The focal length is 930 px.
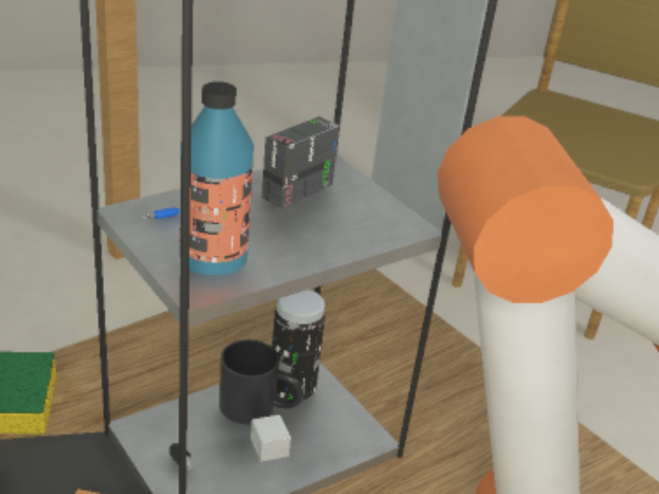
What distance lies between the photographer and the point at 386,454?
113.8 cm

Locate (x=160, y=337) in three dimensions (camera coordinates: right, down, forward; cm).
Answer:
(-24.1, 12.9, 130.4)

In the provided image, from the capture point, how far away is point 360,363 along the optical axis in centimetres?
130.1

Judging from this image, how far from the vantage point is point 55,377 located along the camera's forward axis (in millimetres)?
1199

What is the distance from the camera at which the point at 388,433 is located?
1164 millimetres

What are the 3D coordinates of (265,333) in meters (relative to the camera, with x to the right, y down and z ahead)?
(-0.092, 0.126, 1.335)

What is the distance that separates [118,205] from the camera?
3.174 feet

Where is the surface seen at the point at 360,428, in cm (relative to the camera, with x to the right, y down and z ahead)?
(3.9, 22.9, 116.7)

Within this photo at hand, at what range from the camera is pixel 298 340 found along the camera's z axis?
1.133m

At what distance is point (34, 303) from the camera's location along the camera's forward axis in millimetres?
2392

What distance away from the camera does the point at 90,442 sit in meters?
1.117

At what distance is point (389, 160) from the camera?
2.939 metres
